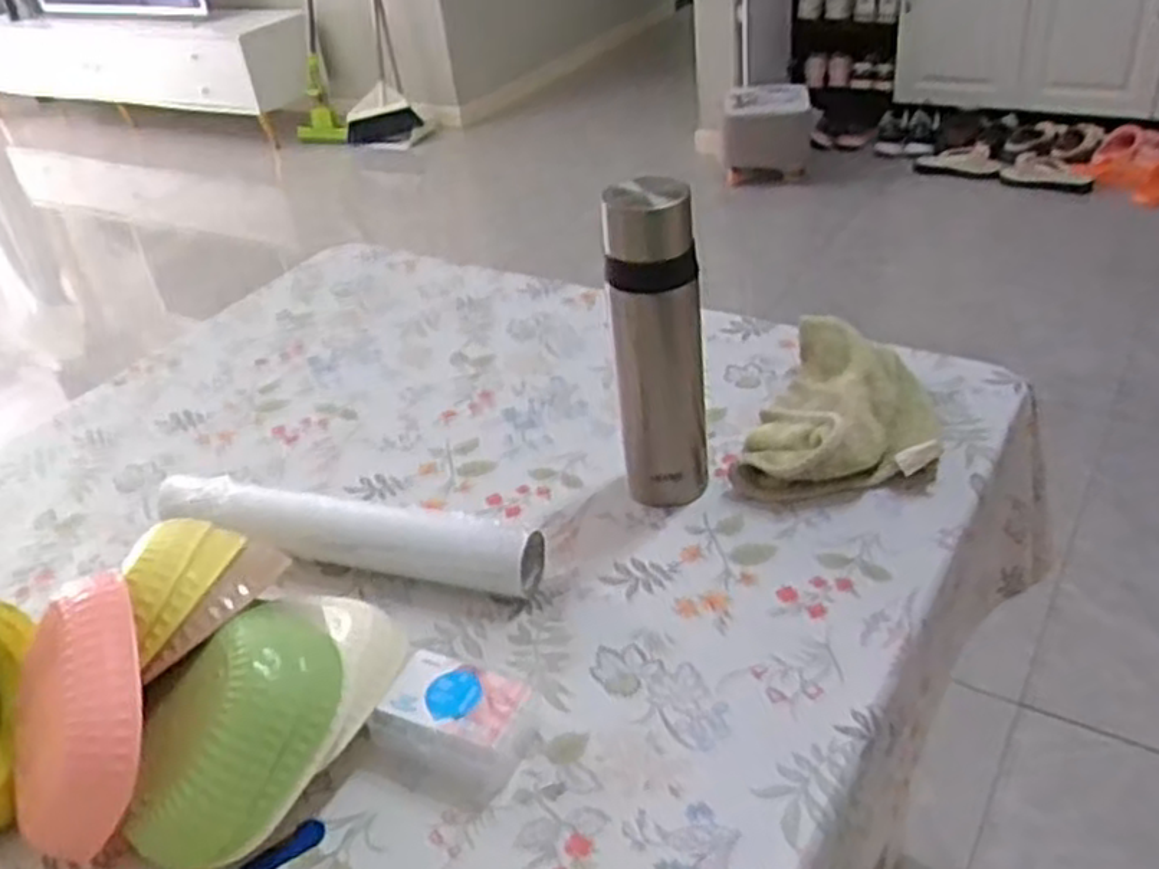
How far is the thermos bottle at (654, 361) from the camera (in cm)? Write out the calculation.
Endpoints: (646, 175), (667, 506)
Actual size ≈ 23.4 cm
Size in the image = sqrt((667 - 646)^2 + (506 - 175)^2) = 332 px
Focal length ≈ 980 px
Depth = focal length * actual size / size in the image = 980 * 23.4 / 332 = 69.1 cm
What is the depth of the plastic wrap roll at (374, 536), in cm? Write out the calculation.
Endpoints: (157, 492), (545, 568)
Actual size ≈ 28.6 cm
Size in the image = sqrt((545 - 157)^2 + (568 - 492)^2) = 395 px
Depth = focal length * actual size / size in the image = 980 * 28.6 / 395 = 71.0 cm
